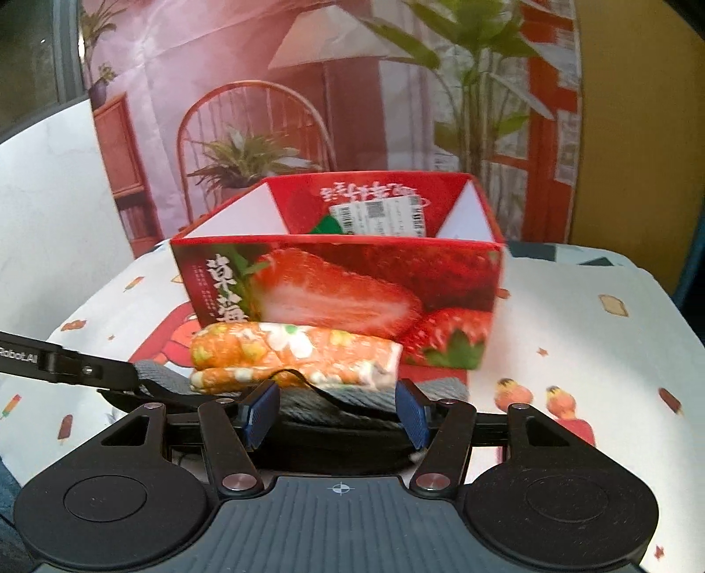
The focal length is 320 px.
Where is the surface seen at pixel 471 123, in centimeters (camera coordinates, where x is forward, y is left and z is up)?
(51.4, -25.5, 34.8)

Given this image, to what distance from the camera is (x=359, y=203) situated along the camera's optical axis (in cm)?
45.6

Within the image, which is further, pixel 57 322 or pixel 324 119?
pixel 57 322

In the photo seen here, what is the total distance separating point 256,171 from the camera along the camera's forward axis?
698 millimetres

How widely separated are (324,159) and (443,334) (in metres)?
0.513

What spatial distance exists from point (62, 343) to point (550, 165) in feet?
3.070

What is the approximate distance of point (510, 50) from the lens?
39.7 cm

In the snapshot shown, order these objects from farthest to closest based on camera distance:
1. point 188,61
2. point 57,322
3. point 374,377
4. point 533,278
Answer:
1. point 57,322
2. point 188,61
3. point 533,278
4. point 374,377

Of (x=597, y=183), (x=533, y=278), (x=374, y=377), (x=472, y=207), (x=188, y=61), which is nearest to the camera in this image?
(x=374, y=377)

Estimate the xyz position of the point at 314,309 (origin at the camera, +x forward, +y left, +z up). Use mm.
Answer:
(297, 20, -1)

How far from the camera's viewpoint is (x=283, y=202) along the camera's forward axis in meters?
0.488

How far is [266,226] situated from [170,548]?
464 millimetres

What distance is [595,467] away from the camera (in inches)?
1.93

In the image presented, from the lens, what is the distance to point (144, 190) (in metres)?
0.802

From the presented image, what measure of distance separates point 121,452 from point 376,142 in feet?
2.161

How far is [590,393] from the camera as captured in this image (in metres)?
0.238

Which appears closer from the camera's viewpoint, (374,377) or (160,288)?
(374,377)

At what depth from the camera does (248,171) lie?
702 millimetres

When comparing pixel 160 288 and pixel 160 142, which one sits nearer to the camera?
pixel 160 288

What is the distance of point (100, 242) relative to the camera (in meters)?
1.001

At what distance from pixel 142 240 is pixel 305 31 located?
0.785 m

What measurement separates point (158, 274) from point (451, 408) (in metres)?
0.590

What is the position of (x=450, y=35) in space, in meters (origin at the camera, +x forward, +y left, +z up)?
(0.419, -0.207, 0.495)
